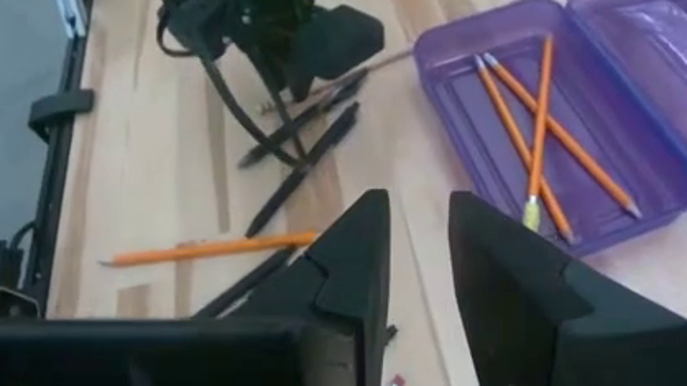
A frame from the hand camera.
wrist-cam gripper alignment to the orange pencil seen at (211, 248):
Left: 12.9 centimetres and down: 17.9 centimetres.
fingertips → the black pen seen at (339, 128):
34.3 centimetres.
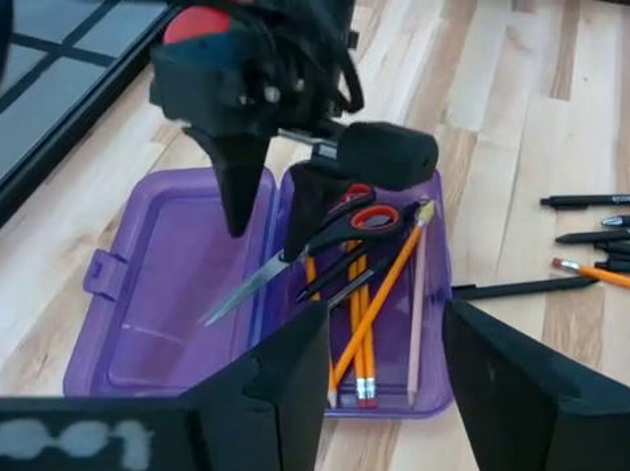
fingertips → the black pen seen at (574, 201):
35.6 centimetres.
